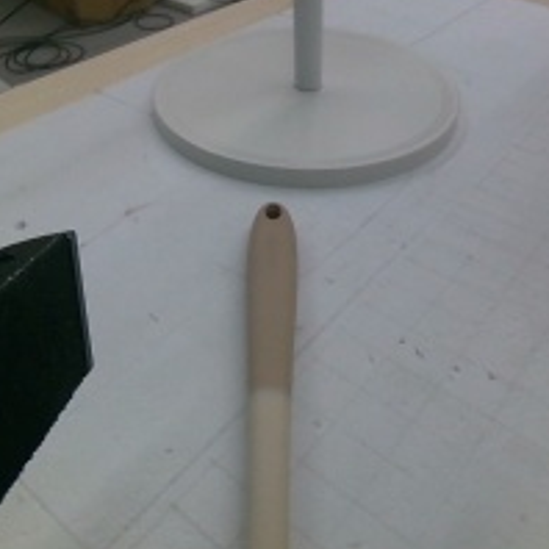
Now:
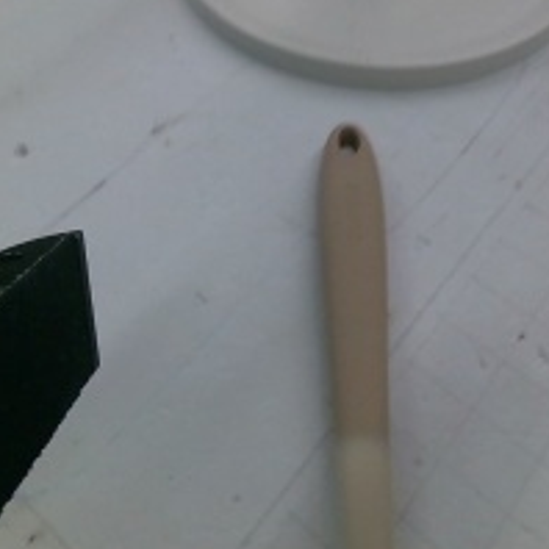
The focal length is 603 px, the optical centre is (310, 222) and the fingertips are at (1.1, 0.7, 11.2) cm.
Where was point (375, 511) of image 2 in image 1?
[276, 441]
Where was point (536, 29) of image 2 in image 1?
[419, 145]
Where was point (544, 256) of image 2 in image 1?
[421, 290]
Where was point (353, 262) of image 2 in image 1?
[270, 283]
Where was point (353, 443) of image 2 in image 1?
[262, 393]
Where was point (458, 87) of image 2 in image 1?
[361, 186]
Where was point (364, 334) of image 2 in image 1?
[275, 326]
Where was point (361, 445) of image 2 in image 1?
[269, 394]
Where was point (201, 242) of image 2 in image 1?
[156, 282]
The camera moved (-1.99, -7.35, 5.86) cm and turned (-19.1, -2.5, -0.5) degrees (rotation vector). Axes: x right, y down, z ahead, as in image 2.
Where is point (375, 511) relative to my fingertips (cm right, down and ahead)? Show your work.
In image 1: (276, 441)
Lens distortion: small
With the camera's turn undone = (276, 441) rotated by (19.1, 2.5, 0.5) degrees = (303, 231)
Shift in y = 231 - 511 = -280 px
Pixels from centre = 231 - 222 = 9 px
Depth = (focal length * move down - pixels from centre * move ahead) / shift = (603 * (-7.35) - 9 * 5.86) / (-280) = (-4432.05 - 52.74) / (-280) = -4484.79 / (-280) = 16.0 cm
Right of the camera = (x - centre x) * depth / focal length = (375 - 310) * 16.0 / 603 = 1.7 cm
Down from the camera = (y - centre y) * depth / focal length = (511 - 222) * 16.0 / 603 = 7.7 cm
From the fingertips = (right, down, depth) - fingertips = (1.7, 7.7, 16.0) - (1.1, 0.7, 11.2) = (0.6, 7.0, 4.8) cm
Between the fingers? no
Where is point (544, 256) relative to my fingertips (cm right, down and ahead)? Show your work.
In image 1: (421, 290)
Lens distortion: small
With the camera's turn undone = (421, 290) rotated by (19.1, 2.5, 0.5) degrees = (451, 87)
Shift in y = 87 - 256 = -169 px
Pixels from centre = 87 - 222 = -135 px
Depth = (focal length * move down - pixels from centre * move ahead) / shift = (603 * (-7.35) - (-135) * 5.86) / (-169) = (-4432.05 - (-791.1)) / (-169) = -3640.95 / (-169) = 21.5 cm
Right of the camera = (x - centre x) * depth / focal length = (544 - 310) * 21.5 / 603 = 8.3 cm
Down from the camera = (y - centre y) * depth / focal length = (256 - 222) * 21.5 / 603 = 1.2 cm
From the fingertips = (right, down, depth) - fingertips = (8.3, 1.2, 21.5) - (1.1, 0.7, 11.2) = (7.2, 0.5, 10.3) cm
Between the fingers? no
